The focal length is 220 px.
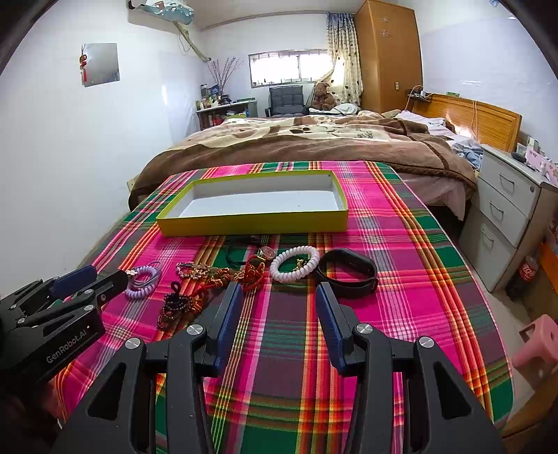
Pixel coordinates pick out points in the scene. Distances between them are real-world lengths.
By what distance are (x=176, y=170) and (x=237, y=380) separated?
898mm

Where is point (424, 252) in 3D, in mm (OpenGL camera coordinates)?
(189, -23, -227)

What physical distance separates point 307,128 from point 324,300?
3.991ft

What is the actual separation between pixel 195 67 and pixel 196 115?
76.0 cm

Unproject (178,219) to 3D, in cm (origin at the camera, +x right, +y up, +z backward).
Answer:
(-14.2, 2.1, -28.3)

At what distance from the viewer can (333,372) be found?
0.136 metres

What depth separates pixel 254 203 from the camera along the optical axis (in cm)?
36.2

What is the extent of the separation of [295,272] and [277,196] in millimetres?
196

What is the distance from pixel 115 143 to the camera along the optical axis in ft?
3.998

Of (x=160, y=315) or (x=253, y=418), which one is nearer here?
(x=253, y=418)

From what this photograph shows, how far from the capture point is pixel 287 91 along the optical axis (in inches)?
95.04

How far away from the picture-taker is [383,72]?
5.093 feet

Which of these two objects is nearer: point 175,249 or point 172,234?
point 175,249

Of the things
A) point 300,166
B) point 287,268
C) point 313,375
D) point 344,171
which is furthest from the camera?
point 300,166

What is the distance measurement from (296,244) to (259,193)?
16.2 centimetres

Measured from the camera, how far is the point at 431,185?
0.710 meters

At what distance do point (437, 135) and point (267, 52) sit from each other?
8.237 ft

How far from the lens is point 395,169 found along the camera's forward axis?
0.728 m

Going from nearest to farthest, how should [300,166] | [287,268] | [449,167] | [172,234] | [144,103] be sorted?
[287,268] → [172,234] → [300,166] → [449,167] → [144,103]

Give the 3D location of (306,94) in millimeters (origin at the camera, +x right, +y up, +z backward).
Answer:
(390, 1907, -2453)

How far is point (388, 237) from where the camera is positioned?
0.259m

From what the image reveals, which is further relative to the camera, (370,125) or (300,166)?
(370,125)

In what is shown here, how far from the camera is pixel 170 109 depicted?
6.026ft
